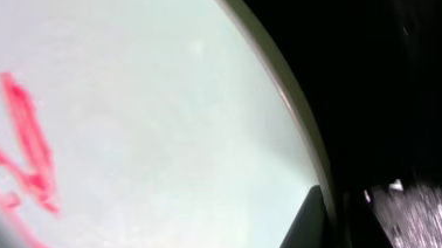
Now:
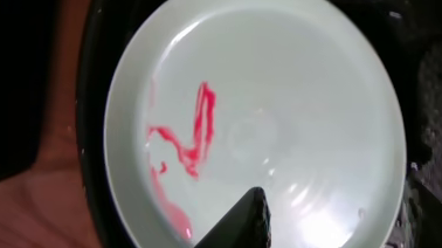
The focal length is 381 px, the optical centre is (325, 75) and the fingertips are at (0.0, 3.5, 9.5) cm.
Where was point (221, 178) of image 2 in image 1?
[84, 212]
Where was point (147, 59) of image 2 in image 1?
out of view
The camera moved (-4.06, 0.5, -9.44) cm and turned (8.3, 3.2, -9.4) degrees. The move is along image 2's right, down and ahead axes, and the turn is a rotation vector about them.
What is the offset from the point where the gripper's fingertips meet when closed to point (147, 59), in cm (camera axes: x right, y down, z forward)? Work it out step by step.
Match in image 1: out of view, so can't triangulate
Depth by eye ≈ 23.5 cm
Right of the camera = (x − centre x) × depth / focal length = (147 − 325) × 23.5 / 381 = -11.0 cm
Down from the camera = (y − centre y) × depth / focal length = (59 − 75) × 23.5 / 381 = -1.0 cm
From the fingertips = (right, down, depth) − fingertips = (-11.0, -1.0, 23.5) − (0.0, 3.5, 9.5) = (-11.0, -4.5, 14.0) cm
Between the fingers? no
